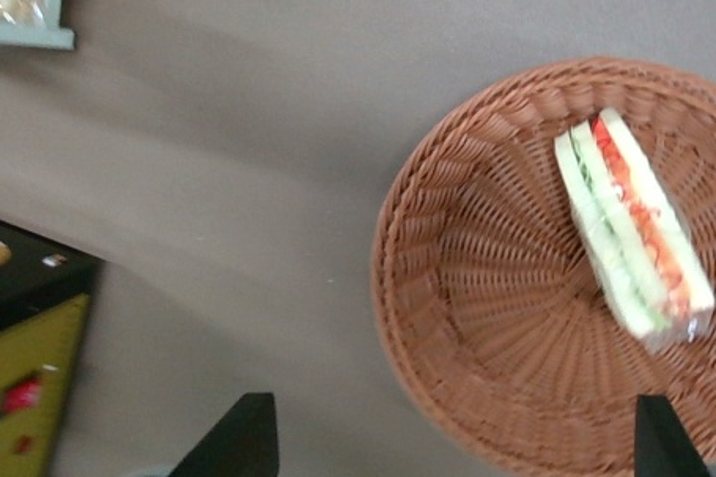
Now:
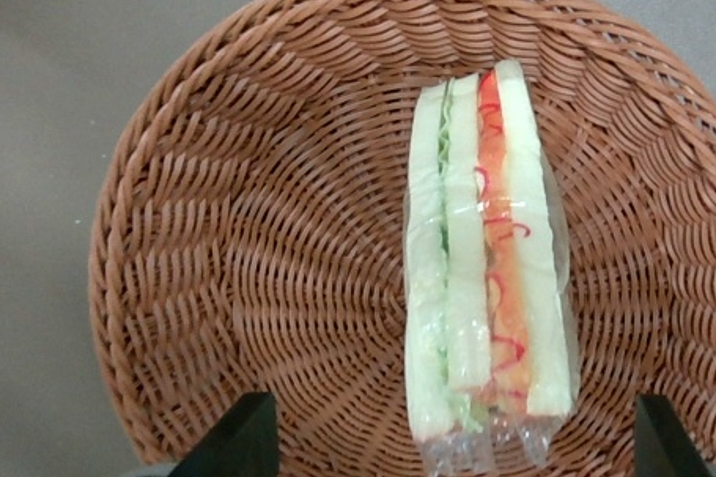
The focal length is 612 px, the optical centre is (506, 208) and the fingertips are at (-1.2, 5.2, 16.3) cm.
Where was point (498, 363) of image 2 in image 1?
[669, 288]
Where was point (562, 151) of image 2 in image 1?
[650, 155]
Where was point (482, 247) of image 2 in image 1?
[635, 228]
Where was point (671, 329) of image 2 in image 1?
out of view
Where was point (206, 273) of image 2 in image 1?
[432, 291]
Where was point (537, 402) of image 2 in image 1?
[696, 303]
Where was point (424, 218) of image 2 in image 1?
[594, 219]
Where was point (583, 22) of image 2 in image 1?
[655, 79]
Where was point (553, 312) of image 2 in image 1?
[689, 254]
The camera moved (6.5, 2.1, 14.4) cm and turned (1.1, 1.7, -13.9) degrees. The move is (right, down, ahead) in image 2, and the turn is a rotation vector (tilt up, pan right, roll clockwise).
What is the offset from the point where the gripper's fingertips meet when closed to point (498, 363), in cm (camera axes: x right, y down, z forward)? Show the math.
In image 1: (669, 288)
Lens distortion: small
Without the rotation = (669, 288) rotated by (-1.1, -1.7, 13.9) degrees = (625, 334)
Parallax in x = 625 - 498 = 127 px
Pixels from centre = 625 - 506 = 119 px
Depth = (focal length * move right - pixels from centre * move ahead) / parallax = (612 * 6.5 - 119 * 14.4) / 127 = (3978 - 1713.6) / 127 = 2264.4 / 127 = 17.8 cm
Right of the camera = (x - centre x) * depth / focal length = (498 - 506) * 17.8 / 612 = -0.2 cm
Down from the camera = (y - centre y) * depth / focal length = (363 - 208) * 17.8 / 612 = 4.5 cm
From the fingertips = (right, down, depth) - fingertips = (-0.2, 4.5, 17.8) - (-1.2, 5.2, 16.3) = (1.0, -0.7, 1.5) cm
If I closed now, would that point be between the fingertips? no
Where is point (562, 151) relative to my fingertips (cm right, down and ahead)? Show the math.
In image 1: (650, 155)
Lens distortion: small
Without the rotation = (650, 155) rotated by (-1.1, -1.7, 13.9) degrees = (638, 201)
Parallax in x = 638 - 562 = 76 px
Pixels from centre = 638 - 506 = 132 px
Depth = (focal length * move right - pixels from centre * move ahead) / parallax = (612 * 6.5 - 132 * 14.4) / 76 = (3978 - 1900.8) / 76 = 2077.2 / 76 = 27.3 cm
Right of the camera = (x - centre x) * depth / focal length = (562 - 506) * 27.3 / 612 = 2.5 cm
Down from the camera = (y - centre y) * depth / focal length = (151 - 208) * 27.3 / 612 = -2.5 cm
From the fingertips = (right, down, depth) - fingertips = (2.5, -2.5, 27.3) - (-1.2, 5.2, 16.3) = (3.7, -7.7, 11.0) cm
If I closed now, would that point be between the fingertips? no
